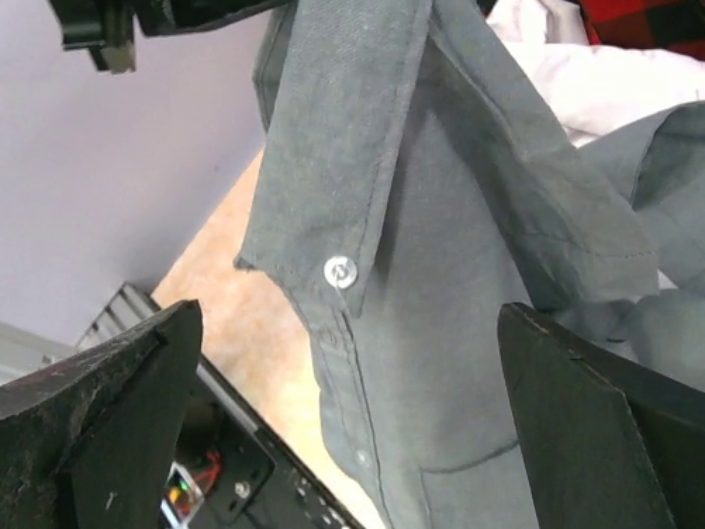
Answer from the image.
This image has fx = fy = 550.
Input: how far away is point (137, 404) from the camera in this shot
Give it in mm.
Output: 108 millimetres.
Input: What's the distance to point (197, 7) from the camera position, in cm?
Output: 16.2 centimetres.
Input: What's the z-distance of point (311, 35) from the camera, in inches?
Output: 5.9 inches.
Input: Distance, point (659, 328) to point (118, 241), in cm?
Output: 65.8 centimetres.
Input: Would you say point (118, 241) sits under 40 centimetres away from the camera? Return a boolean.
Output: False
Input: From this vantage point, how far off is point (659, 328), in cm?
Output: 34.0 centimetres.
